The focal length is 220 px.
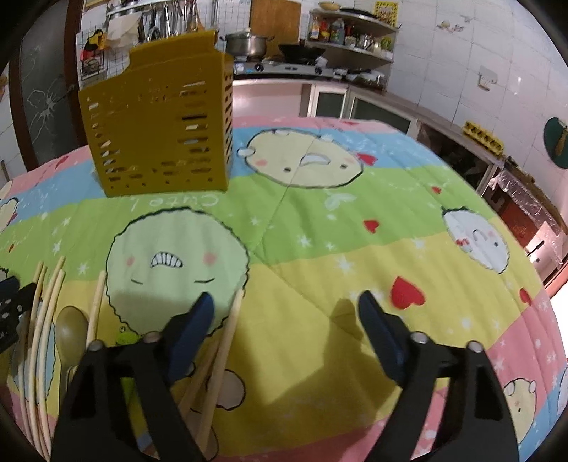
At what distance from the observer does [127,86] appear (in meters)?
0.116

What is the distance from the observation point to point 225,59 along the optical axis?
0.129 metres

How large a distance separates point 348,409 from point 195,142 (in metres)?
0.220

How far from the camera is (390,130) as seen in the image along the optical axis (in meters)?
0.353

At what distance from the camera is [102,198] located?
0.594 ft

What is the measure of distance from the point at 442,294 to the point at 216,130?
8.72 inches

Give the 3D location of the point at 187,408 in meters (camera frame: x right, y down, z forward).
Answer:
(-0.049, 0.089, 0.076)

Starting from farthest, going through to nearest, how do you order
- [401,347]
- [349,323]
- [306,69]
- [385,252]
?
[306,69], [385,252], [349,323], [401,347]

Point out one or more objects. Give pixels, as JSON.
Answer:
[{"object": "wall shelf", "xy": [350, 36]}]

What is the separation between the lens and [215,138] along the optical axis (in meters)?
0.169

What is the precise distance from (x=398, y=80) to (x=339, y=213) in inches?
76.28

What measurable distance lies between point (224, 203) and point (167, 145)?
0.077 meters

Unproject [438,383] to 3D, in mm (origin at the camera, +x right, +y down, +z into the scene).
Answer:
(95, 93, 85)

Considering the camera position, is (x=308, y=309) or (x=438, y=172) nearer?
(x=308, y=309)

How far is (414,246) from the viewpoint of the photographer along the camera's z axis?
0.517 ft

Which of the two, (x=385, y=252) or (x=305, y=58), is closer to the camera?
(x=385, y=252)

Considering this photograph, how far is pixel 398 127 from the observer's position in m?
1.069

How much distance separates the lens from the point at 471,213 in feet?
0.628
